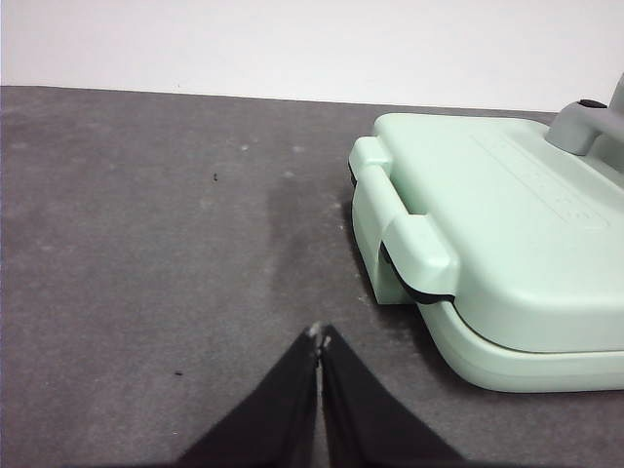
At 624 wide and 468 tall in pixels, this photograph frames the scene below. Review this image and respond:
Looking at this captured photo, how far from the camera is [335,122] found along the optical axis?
0.619m

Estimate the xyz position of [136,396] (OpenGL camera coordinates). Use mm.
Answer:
(-96, -86, -235)

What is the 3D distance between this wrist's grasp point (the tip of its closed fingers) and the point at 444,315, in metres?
0.129

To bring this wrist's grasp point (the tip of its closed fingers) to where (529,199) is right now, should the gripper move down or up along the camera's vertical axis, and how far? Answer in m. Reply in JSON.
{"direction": "up", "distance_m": 0.051}

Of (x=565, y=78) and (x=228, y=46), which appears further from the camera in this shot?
(x=565, y=78)

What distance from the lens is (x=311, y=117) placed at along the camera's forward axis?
0.631 m

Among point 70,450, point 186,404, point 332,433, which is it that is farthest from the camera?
point 186,404

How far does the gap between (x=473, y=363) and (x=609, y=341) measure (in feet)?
0.208

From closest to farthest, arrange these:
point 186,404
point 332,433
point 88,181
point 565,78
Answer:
point 332,433 < point 186,404 < point 88,181 < point 565,78

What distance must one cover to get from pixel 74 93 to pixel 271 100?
0.277 metres

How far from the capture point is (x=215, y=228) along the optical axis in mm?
373

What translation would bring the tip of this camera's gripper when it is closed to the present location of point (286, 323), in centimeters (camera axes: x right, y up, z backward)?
(-2.3, -2.8, -16.6)

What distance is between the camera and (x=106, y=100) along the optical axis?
0.612 meters

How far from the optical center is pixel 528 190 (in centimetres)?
28.0

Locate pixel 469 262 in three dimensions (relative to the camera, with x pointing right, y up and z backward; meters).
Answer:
(0.074, -0.014, -0.220)

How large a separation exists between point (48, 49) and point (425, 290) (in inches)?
24.71

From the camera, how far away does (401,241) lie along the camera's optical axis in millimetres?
248

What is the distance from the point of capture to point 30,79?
0.620 metres

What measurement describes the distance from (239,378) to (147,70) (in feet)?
1.758

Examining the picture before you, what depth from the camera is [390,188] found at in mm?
301

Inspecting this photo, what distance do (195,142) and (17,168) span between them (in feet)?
0.580

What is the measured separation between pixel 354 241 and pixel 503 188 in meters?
0.133

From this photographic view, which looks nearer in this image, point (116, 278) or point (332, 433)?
point (332, 433)

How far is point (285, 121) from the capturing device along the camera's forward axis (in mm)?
606

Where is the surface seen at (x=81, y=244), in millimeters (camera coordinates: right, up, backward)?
(-180, -7, -337)

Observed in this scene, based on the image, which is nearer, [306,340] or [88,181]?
[306,340]

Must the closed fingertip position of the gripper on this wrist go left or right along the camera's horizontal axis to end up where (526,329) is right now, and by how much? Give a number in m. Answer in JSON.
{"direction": "right", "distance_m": 0.094}
